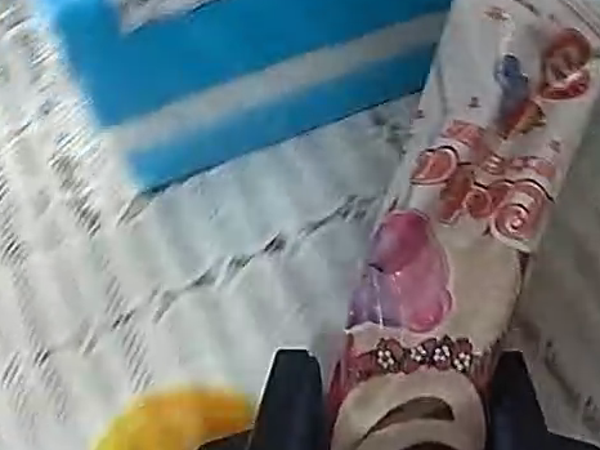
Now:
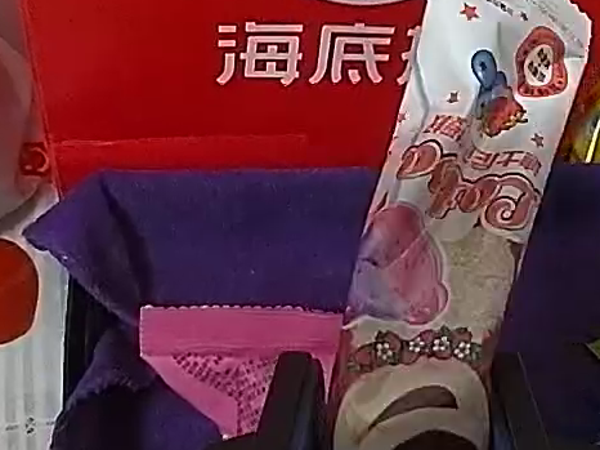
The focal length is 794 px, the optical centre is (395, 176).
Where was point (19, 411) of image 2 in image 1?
out of view
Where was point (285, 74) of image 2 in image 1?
out of view
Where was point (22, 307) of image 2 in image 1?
out of view
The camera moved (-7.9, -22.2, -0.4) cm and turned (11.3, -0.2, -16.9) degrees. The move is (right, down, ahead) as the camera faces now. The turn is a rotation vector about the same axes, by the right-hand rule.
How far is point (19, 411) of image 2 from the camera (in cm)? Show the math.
In image 1: out of view, so can't triangulate
Depth ≈ 25.4 cm
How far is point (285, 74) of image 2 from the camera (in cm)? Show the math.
In image 1: out of view, so can't triangulate
Depth ≈ 28.0 cm
